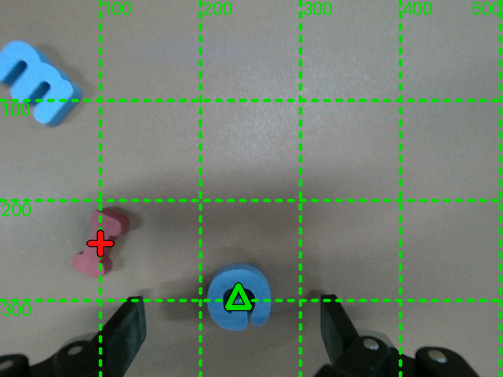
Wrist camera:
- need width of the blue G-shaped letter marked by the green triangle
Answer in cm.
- The width across the blue G-shaped letter marked by the green triangle works out to 3.2 cm.
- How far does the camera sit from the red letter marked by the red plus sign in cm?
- From the viewpoint of this photo, the red letter marked by the red plus sign is 14.5 cm away.
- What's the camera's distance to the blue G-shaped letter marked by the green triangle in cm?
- The estimated depth of the blue G-shaped letter marked by the green triangle from the camera is 15.0 cm.
